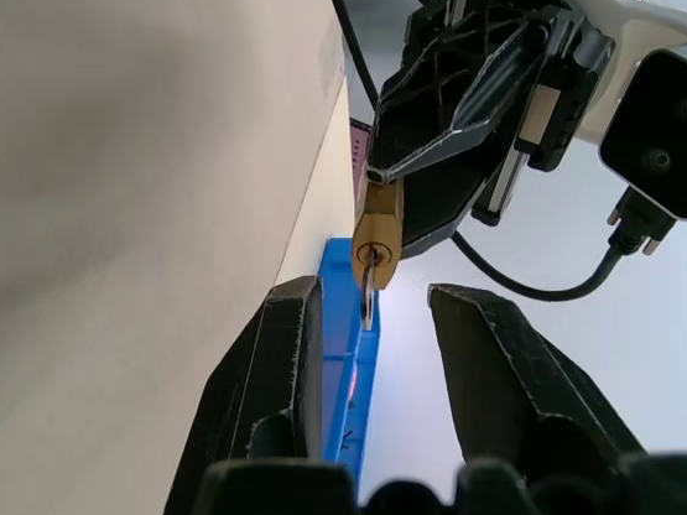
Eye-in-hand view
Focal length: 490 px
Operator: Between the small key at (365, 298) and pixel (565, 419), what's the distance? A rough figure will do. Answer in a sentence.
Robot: That's roughly 2 inches.
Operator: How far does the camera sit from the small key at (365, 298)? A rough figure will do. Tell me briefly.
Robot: Roughly 4 inches from the viewpoint.
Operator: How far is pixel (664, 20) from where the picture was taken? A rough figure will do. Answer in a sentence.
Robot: That's 6 inches.
